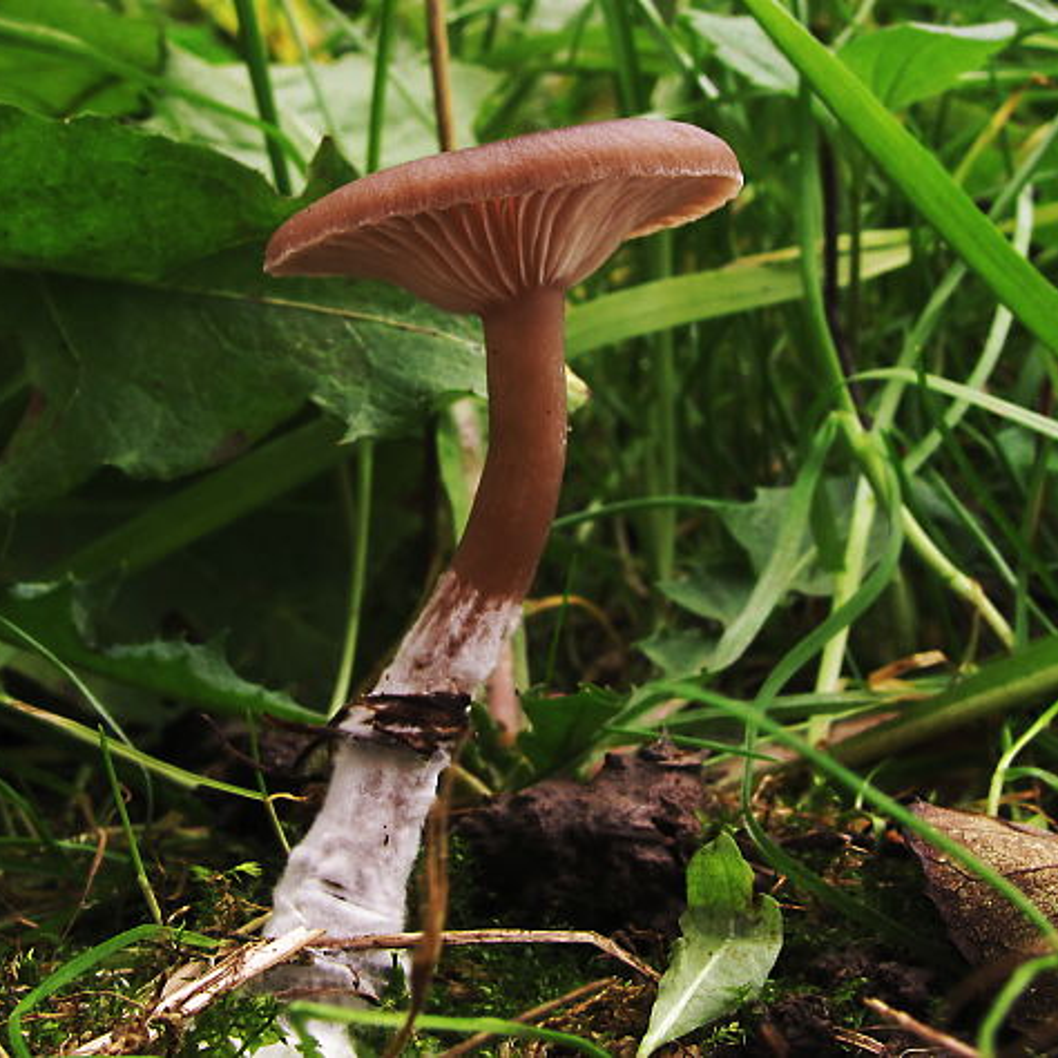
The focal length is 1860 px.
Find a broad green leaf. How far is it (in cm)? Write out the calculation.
Location: (219, 373)
Edge pixels: (18, 427), (474, 329)
Apparent span = √((474 - 18)² + (427 - 329)²) = 466 px
True span ≈ 5.4 cm
Depth = focal length · true span / apparent span = 1860 · 5.4 / 466 = 21.6 cm
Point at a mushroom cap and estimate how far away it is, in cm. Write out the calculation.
Location: (512, 213)
Edge pixels: (266, 262), (735, 164)
Apparent span = √((735 - 266)² + (262 - 164)²) = 479 px
True span ≈ 4.6 cm
Depth = focal length · true span / apparent span = 1860 · 4.6 / 479 = 17.9 cm
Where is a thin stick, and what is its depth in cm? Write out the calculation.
Location: (494, 938)
Edge pixels: (315, 943), (659, 974)
Apparent span = √((659 - 315)² + (974 - 943)²) = 345 px
True span ≈ 3.2 cm
Depth = focal length · true span / apparent span = 1860 · 3.2 / 345 = 17.3 cm
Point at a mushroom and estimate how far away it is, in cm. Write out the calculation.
Location: (514, 286)
Edge pixels: (333, 983), (554, 132)
Apparent span = √((554 - 333)² + (983 - 132)²) = 879 px
True span ≈ 8.8 cm
Depth = focal length · true span / apparent span = 1860 · 8.8 / 879 = 18.6 cm
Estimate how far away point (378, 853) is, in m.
0.183
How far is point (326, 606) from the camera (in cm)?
24.6
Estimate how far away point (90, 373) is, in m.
0.216
